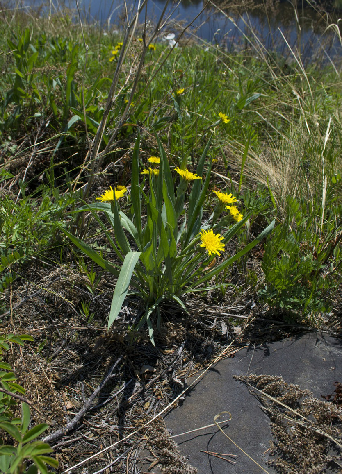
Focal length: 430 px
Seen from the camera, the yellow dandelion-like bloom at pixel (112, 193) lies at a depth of 584 millimetres.
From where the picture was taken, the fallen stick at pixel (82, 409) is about 529 millimetres away.
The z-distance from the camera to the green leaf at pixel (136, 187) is 602 millimetres.
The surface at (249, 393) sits 560 millimetres from the camera.
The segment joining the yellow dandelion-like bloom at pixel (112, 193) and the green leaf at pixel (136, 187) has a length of 37 millimetres.
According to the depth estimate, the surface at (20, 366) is 537 millimetres from the camera.
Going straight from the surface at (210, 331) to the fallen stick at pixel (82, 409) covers 215 millimetres.
